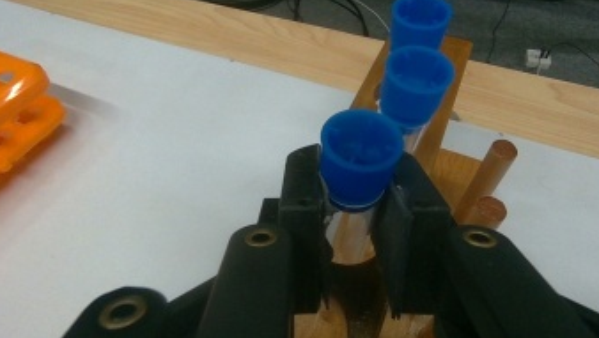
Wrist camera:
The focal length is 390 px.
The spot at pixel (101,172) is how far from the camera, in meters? 0.239
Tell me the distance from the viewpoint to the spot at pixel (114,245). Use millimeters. 208
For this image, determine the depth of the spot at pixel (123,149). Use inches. 9.8
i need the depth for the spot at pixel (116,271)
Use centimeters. 19.8
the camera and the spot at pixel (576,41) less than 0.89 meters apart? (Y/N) N
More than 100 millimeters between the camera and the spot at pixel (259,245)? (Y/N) N
